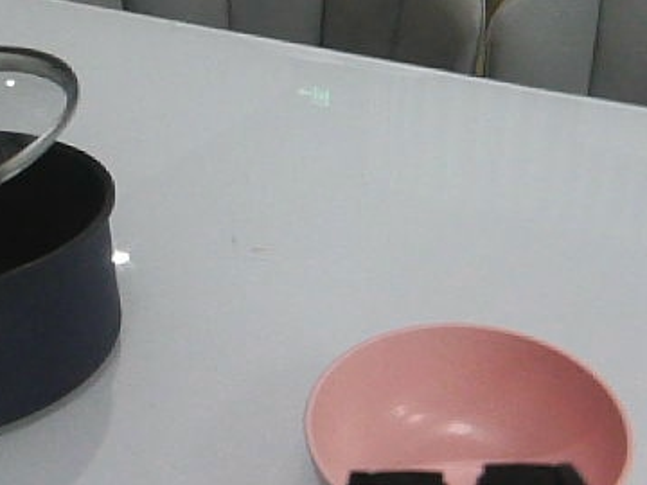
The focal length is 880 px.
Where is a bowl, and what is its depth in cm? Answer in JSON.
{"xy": [453, 399], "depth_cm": 42.5}
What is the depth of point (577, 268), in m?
0.591
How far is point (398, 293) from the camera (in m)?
0.550
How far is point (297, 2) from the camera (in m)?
1.199
